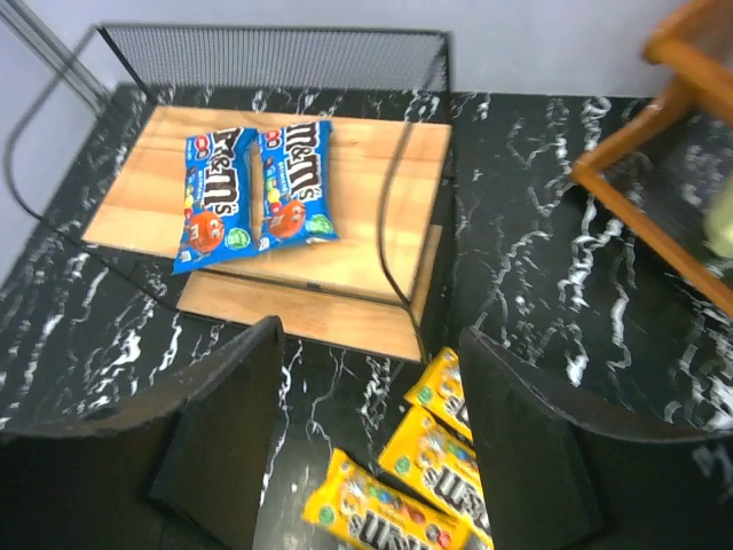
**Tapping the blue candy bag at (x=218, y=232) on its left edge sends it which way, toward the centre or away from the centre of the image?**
toward the centre

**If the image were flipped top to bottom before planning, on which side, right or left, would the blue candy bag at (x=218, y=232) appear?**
left

